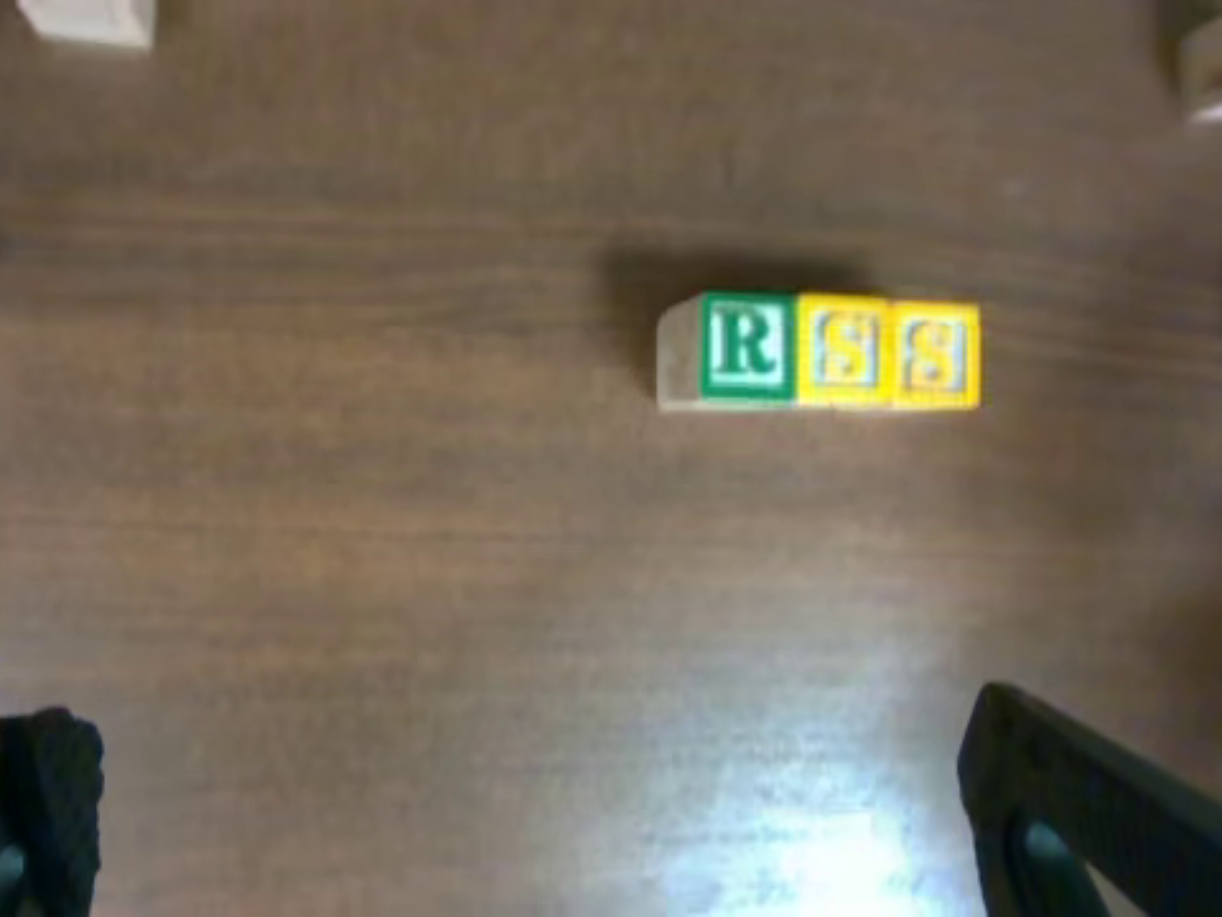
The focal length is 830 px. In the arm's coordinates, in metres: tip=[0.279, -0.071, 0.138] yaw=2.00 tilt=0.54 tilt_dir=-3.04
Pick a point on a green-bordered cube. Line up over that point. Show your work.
Green-bordered cube: pixel (749, 322)
Where the gripper would land: (402, 597)
Gap right in the image ~ 0.093 m
Gap up in the image ~ 0.081 m
Image right, in the arm's axes = (cos(yaw), sin(yaw)) = (cos(2.00), sin(2.00)) = (-0.416, 0.909)
Image up, in the arm's axes = (-sin(yaw), cos(yaw)) = (-0.909, -0.416)
Move = gap right * image right + gap up * image up = 0.093 * (-0.416, 0.909) + 0.081 * (-0.909, -0.416) = (-0.112, 0.051) m
New position = tip + move = (0.279, -0.071) + (-0.112, 0.051) = (0.167, -0.020) m
Length of the move = sqrt((-0.112)**2 + 0.051**2) = 0.123 m
Lined up before the move (within 0.02 m)? 0.123 >= 0.02, so no
